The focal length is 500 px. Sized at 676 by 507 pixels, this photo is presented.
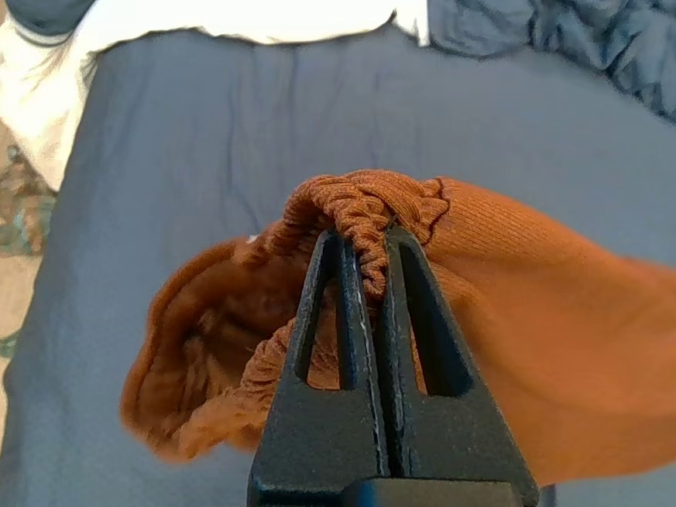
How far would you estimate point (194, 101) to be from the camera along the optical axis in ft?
2.101

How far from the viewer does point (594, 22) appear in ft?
2.895

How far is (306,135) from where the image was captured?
0.675m

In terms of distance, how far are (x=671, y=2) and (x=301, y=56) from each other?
75.8cm

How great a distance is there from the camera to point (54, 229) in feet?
1.825

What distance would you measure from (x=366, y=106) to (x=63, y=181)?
0.413 m

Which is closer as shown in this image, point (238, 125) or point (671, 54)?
point (238, 125)

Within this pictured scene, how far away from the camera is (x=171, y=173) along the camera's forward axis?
59.2 centimetres

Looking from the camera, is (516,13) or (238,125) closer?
(238,125)

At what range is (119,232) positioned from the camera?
546 millimetres

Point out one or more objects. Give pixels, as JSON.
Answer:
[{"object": "gathered elastic waistband", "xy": [367, 216]}]

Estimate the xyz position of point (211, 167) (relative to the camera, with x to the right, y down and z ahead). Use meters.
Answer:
(-0.155, -0.105, 0.613)

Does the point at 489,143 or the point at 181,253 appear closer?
the point at 181,253

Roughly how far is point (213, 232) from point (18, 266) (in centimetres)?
71.6

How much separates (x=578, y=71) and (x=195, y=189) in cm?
73.7

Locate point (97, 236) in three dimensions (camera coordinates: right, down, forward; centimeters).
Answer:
(-26.2, -1.9, 53.9)

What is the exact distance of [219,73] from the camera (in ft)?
2.185

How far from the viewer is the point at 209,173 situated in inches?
23.97
